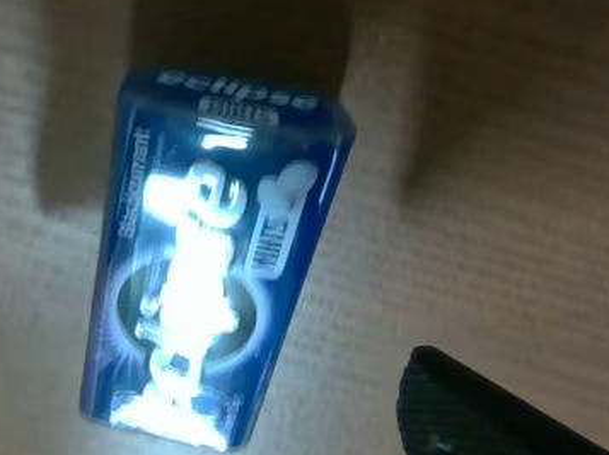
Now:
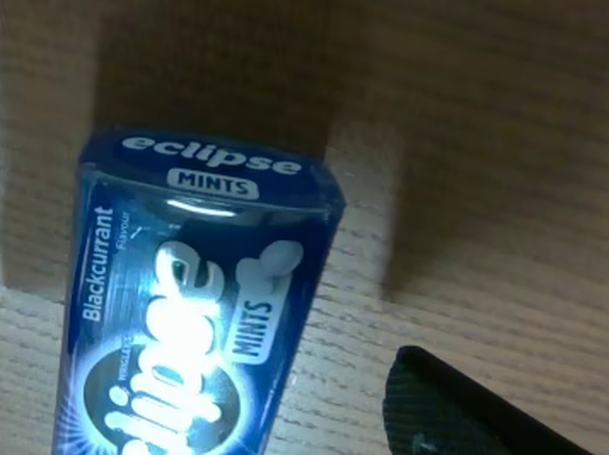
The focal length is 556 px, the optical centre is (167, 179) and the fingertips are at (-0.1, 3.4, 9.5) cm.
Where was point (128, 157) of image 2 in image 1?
[162, 89]
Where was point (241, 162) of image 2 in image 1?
[263, 98]
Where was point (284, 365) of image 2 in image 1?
[297, 280]
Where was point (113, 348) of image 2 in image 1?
[145, 262]
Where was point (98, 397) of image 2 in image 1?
[129, 309]
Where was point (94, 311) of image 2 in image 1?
[129, 228]
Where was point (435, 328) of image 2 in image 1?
[444, 246]
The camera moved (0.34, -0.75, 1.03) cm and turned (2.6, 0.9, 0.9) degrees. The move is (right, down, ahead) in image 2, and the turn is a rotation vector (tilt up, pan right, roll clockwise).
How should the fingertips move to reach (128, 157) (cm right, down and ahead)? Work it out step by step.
Same point in image 1: (162, 89)
Lens distortion: small
Corrected for the turn = (162, 89) rotated by (-2.6, -0.9, -0.9) degrees = (152, 115)
Parallax in y = 115 - 157 = -42 px
Pixels from centre = 115 - 179 = -64 px
Depth = (focal length × move down - pixels from centre × move ahead) / parallax = (556 × (-0.75) - (-64) × 1.03) / (-42) = (-417 - (-65.92)) / (-42) = -351.08 / (-42) = 8.4 cm
Right of the camera = (x - centre x) × depth / focal length = (128 - 167) × 8.4 / 556 = -0.6 cm
Down from the camera = (y - centre y) × depth / focal length = (157 - 179) × 8.4 / 556 = -0.3 cm
From the fingertips = (right, down, depth) - fingertips = (-0.6, -0.3, 8.4) - (-0.1, 3.4, 9.5) = (-0.5, -3.7, -1.1) cm
Is that point where the fingertips would close? no
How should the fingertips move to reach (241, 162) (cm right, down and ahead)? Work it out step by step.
Same point in image 1: (263, 98)
Lens distortion: small
Corrected for the turn = (263, 98) rotated by (-2.6, -0.9, -0.9) degrees = (252, 122)
Parallax in y = 122 - 162 = -40 px
Pixels from centre = 122 - 179 = -57 px
Depth = (focal length × move down - pixels from centre × move ahead) / parallax = (556 × (-0.75) - (-57) × 1.03) / (-40) = (-417 - (-58.71)) / (-40) = -358.29 / (-40) = 9.0 cm
Right of the camera = (x - centre x) × depth / focal length = (241 - 167) × 9.0 / 556 = 1.2 cm
Down from the camera = (y - centre y) × depth / focal length = (162 - 179) × 9.0 / 556 = -0.3 cm
From the fingertips = (right, down, depth) - fingertips = (1.2, -0.3, 9.0) - (-0.1, 3.4, 9.5) = (1.3, -3.7, -0.5) cm
Is that point where the fingertips would close? no
